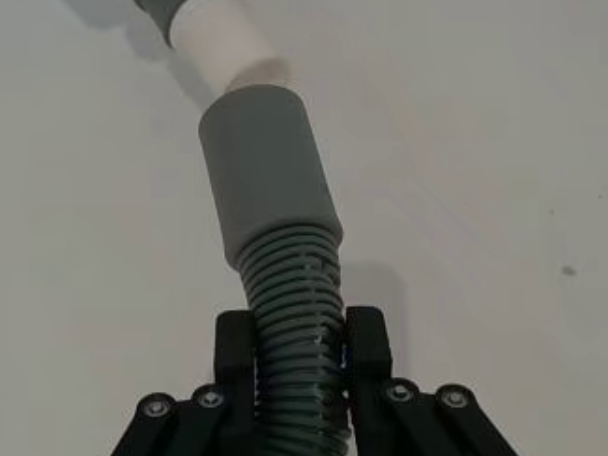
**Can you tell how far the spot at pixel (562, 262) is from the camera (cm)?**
25.0

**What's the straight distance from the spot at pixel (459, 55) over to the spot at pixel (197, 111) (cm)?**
11.0

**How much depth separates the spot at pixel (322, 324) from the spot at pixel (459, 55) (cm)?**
14.1

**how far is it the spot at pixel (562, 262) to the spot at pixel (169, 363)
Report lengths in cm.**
13.5

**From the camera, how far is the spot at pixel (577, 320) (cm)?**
23.9

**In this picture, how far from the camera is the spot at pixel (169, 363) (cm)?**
21.2

